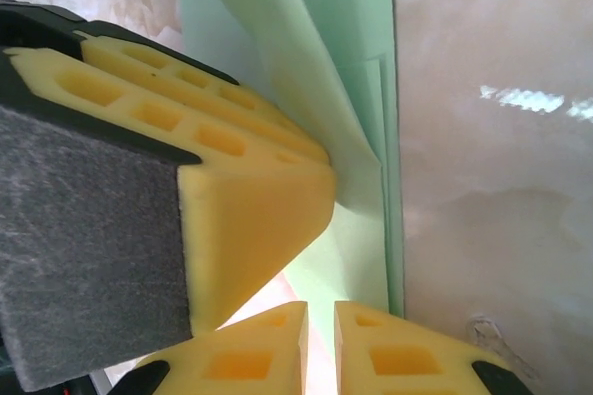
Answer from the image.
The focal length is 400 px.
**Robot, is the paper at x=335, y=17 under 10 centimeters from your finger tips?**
Yes

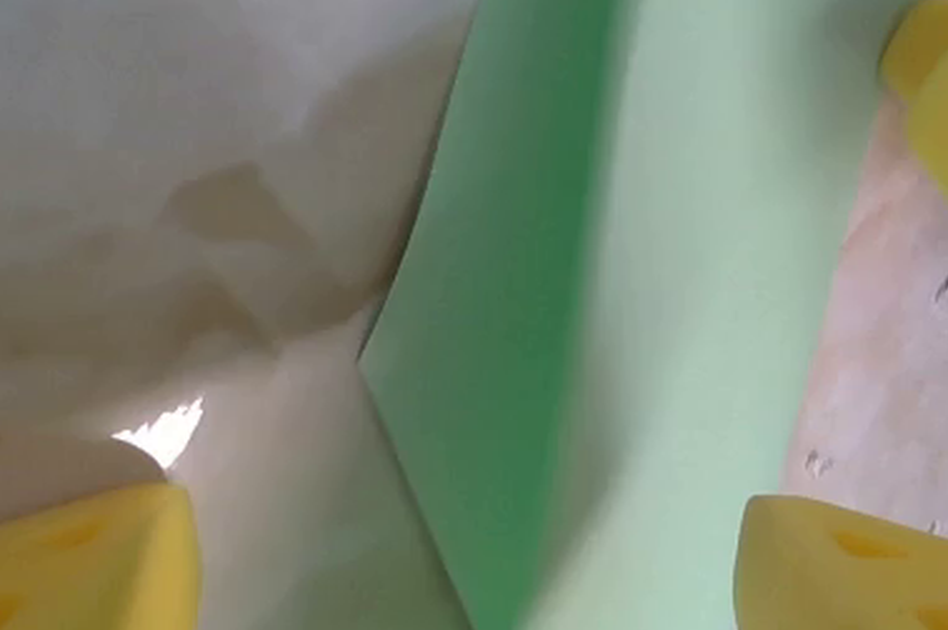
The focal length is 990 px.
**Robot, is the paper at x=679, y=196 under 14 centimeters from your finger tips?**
Yes

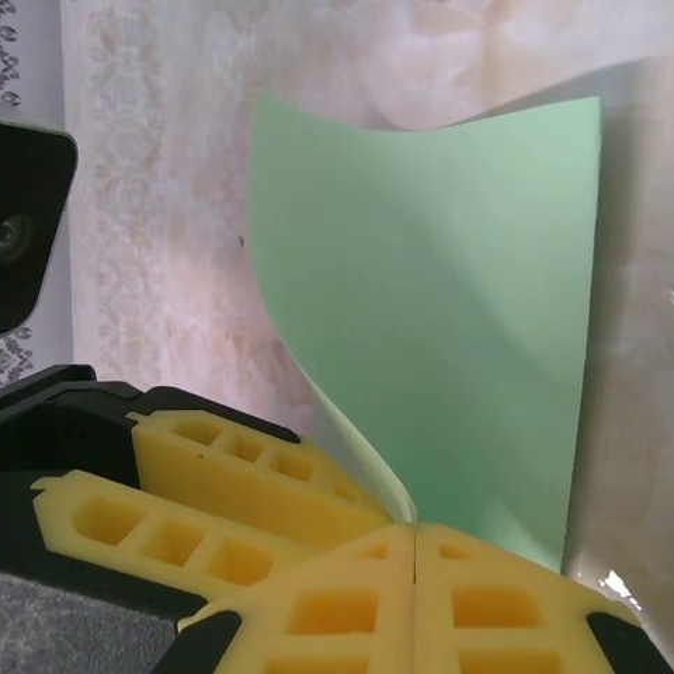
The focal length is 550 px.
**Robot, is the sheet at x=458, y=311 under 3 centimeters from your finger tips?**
No

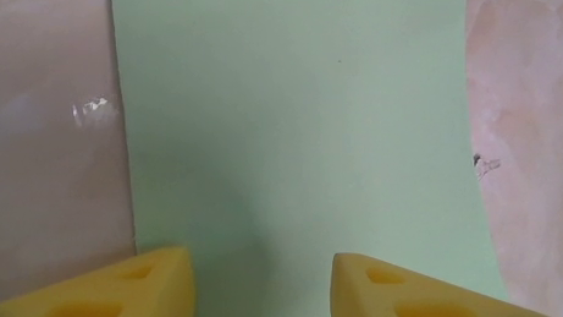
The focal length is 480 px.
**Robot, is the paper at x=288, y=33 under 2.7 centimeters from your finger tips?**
No

